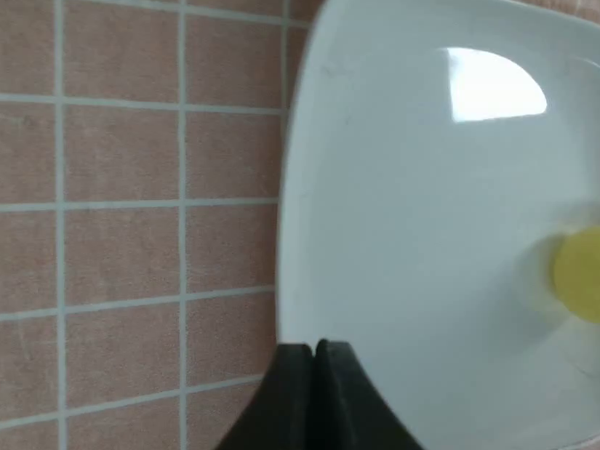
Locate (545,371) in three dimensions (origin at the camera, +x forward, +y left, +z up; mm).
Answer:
(383, -141, -84)

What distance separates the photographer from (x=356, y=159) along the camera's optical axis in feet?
1.003

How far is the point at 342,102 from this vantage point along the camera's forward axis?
0.299 metres

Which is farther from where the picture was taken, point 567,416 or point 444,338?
point 567,416

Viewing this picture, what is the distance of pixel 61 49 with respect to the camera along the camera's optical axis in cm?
24.3

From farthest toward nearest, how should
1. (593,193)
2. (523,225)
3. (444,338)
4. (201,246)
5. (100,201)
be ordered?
(593,193)
(523,225)
(444,338)
(201,246)
(100,201)

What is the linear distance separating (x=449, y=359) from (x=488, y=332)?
0.099 feet

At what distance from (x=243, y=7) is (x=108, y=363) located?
157 millimetres

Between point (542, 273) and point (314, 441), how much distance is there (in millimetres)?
314

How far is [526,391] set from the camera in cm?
37.5

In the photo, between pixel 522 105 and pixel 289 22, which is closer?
pixel 289 22

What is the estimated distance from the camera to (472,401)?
354 mm

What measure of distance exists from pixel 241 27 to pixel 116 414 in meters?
0.168

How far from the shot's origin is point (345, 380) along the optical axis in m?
0.100

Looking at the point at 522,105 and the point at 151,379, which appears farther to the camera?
the point at 522,105

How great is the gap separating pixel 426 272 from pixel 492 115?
0.297 feet

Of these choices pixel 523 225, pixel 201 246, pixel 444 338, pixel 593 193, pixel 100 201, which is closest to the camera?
pixel 100 201

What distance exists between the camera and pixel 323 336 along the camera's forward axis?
301 mm

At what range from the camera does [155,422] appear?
0.268 metres

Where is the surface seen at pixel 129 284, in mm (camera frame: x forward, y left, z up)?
(260, 68, -24)

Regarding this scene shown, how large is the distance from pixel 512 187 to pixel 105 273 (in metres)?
0.220

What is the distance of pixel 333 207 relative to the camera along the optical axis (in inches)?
11.82

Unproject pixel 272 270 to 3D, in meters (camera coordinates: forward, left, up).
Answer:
(0.293, 0.012, -0.020)
